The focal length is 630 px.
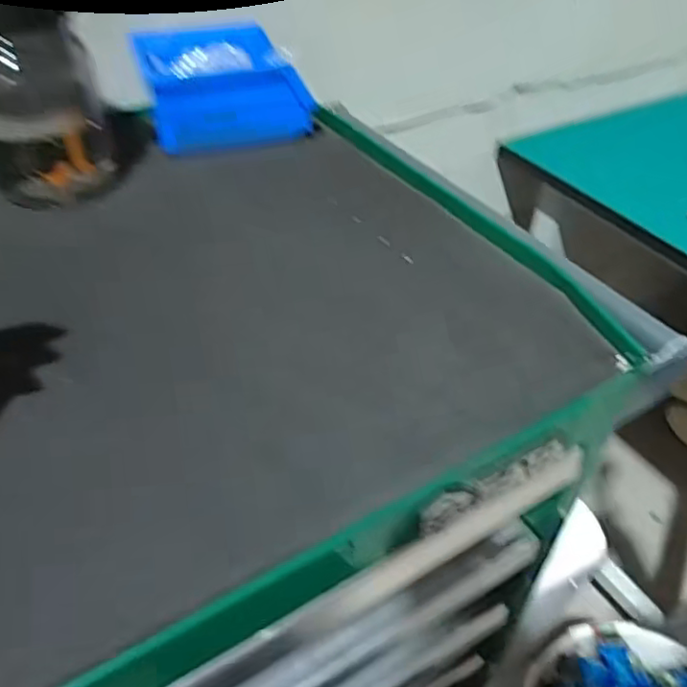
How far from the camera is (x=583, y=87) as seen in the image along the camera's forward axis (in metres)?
0.906

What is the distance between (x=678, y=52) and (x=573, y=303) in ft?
2.614

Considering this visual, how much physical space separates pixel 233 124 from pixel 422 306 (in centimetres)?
26.1

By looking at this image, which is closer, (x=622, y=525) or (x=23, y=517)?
(x=23, y=517)

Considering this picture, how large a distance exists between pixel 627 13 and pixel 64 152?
783 millimetres

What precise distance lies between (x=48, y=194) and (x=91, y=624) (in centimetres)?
32.8

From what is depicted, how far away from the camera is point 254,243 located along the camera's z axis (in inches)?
17.62

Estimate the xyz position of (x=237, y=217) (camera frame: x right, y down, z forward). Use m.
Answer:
(-0.078, -0.093, 0.468)

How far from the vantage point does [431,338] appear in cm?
37.9

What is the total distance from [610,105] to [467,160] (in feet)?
0.858

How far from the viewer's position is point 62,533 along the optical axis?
0.936 feet

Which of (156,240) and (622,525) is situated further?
(622,525)

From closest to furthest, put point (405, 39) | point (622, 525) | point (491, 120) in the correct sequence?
point (405, 39), point (491, 120), point (622, 525)

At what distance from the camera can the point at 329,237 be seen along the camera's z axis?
45.3 centimetres

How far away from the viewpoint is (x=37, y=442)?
0.310 metres

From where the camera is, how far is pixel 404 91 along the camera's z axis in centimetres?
80.8

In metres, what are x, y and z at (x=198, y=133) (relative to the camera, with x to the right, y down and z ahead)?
(-0.123, -0.177, 0.534)

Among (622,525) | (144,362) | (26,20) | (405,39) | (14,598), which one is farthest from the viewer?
(622,525)

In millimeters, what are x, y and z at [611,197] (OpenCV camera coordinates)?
(334, -182, 789)

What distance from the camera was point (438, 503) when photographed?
1.021 feet

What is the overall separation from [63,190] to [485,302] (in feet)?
1.049

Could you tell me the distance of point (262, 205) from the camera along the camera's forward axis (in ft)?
1.567
